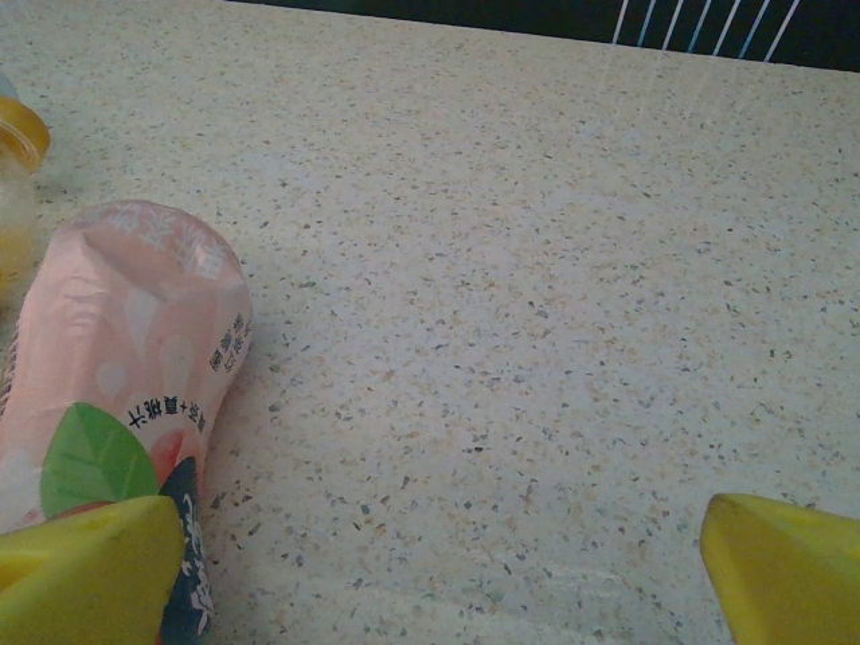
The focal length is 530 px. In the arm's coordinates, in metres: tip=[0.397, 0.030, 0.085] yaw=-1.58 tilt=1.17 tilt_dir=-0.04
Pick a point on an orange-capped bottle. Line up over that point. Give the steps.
Orange-capped bottle: at (16, 148)
Spot straight below the gripper: (425, 617)
Error right in the image ≈ -0.182 m
Error up in the image ≈ 0.175 m
Image right, in the arm's axes = (cos(yaw), sin(yaw)) = (cos(-1.58), sin(-1.58)) = (-0.009, -1.000)
Image up, in the arm's axes = (-sin(yaw), cos(yaw)) = (1.000, -0.009)
Move = error right × image right + error up × image up = -0.182 × (-0.009, -1.000) + 0.175 × (1.000, -0.009) = (0.177, 0.180) m
New position = tip + move = (0.397, 0.030) + (0.177, 0.180) = (0.574, 0.210) m
Distance to move = √(0.177² + 0.180²) = 0.252 m
Lined up before the move (within 0.02 m)? 0.252 ≥ 0.02, so no
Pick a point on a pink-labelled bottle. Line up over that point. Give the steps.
Pink-labelled bottle: at (121, 363)
Spot straight below the gripper: (425, 617)
Error right in the image ≈ -0.075 m
Error up in the image ≈ 0.041 m
Image right, in the arm's axes = (cos(yaw), sin(yaw)) = (cos(-1.58), sin(-1.58)) = (-0.009, -1.000)
Image up, in the arm's axes = (-sin(yaw), cos(yaw)) = (1.000, -0.009)
Move = error right × image right + error up × image up = -0.075 × (-0.009, -1.000) + 0.041 × (1.000, -0.009) = (0.042, 0.075) m
New position = tip + move = (0.397, 0.030) + (0.042, 0.075) = (0.439, 0.105) m
Distance to move = √(0.042² + 0.075²) = 0.086 m
Lined up before the move (within 0.02 m)? 0.086 ≥ 0.02, so no
